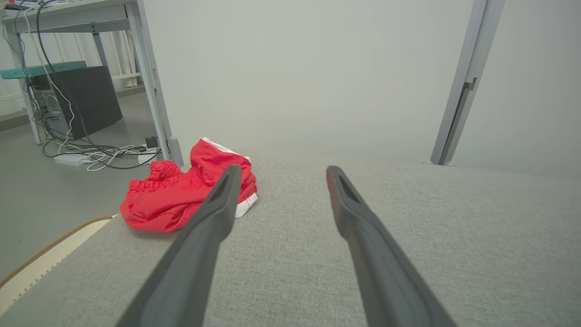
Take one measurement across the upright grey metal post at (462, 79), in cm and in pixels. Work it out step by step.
Actual span ≈ 7.2 cm
Edges: (453, 77), (478, 84)
Span in the image = sqrt((478 - 453)^2 + (84 - 77)^2) = 26 px
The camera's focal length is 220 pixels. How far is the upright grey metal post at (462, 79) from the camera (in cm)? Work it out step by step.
Distance = focal length * actual span / span in the image = 220 * 7.2 / 26 = 60.9 cm
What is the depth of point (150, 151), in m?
1.306
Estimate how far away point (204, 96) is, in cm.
81.4
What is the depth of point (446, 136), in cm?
68.2
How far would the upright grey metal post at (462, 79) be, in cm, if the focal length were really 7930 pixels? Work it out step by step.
Distance = focal length * actual span / span in the image = 7930 * 7.2 / 26 = 2196.0 cm
